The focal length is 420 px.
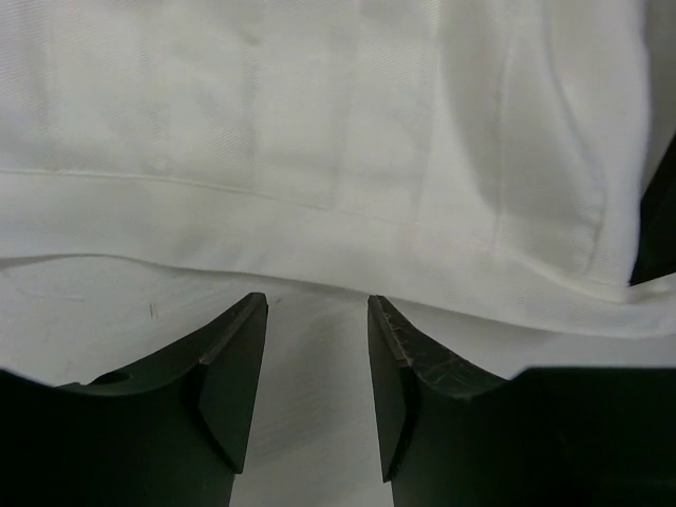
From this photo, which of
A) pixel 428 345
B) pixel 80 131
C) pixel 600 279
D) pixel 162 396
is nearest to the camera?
pixel 162 396

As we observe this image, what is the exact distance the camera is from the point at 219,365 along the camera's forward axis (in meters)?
0.096

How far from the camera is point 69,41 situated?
5.80 inches

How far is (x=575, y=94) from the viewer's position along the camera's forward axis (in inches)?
6.67

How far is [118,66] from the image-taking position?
0.152m

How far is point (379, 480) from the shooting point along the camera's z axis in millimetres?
212

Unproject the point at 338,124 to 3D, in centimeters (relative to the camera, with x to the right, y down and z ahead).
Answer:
(0.4, -5.7, 17.7)

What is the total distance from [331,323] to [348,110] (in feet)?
0.316

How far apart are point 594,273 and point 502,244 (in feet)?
0.129

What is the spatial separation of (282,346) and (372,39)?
0.140 meters

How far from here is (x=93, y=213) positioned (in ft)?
0.530

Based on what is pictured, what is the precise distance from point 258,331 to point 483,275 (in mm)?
108

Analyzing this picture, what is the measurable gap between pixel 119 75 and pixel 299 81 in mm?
68

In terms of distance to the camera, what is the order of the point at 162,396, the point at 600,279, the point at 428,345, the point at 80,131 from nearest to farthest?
1. the point at 162,396
2. the point at 428,345
3. the point at 80,131
4. the point at 600,279

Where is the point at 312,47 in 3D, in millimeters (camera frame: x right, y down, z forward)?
(-7, -86, 169)

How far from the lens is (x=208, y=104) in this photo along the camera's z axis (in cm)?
16.2

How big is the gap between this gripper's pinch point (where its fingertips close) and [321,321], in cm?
4.7

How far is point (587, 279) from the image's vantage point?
179mm

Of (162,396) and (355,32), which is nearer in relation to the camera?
(162,396)

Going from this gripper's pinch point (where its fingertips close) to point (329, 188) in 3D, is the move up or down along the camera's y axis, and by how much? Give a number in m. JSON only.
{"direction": "up", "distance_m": 0.047}

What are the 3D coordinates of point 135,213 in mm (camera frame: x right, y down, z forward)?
(-78, -17, 165)

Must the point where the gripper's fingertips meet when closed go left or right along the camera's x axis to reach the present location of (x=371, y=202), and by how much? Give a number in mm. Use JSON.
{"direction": "right", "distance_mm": 24}

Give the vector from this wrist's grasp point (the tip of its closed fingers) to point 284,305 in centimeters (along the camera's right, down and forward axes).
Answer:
(-1.5, 0.5, 4.0)

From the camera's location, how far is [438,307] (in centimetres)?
20.8

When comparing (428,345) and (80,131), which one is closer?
(428,345)

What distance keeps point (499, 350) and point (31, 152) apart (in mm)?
233
